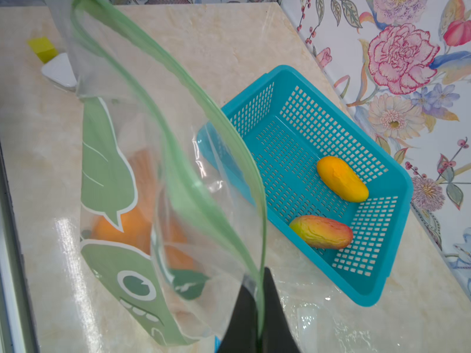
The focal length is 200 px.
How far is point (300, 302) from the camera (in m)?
0.347
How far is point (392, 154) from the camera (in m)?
0.538
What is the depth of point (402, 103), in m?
0.476
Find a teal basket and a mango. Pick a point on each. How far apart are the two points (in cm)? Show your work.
Teal basket: pixel (292, 128), depth ≈ 47.0 cm
Mango: pixel (339, 177), depth ≈ 40.8 cm
Gap across the image ≈ 13.8 cm
Depth gap = 47.0 - 40.8 = 6.2 cm
Straight-line distance = √(gap across the image² + depth gap²) = √(13.8² + 6.2²) = 15.1 cm
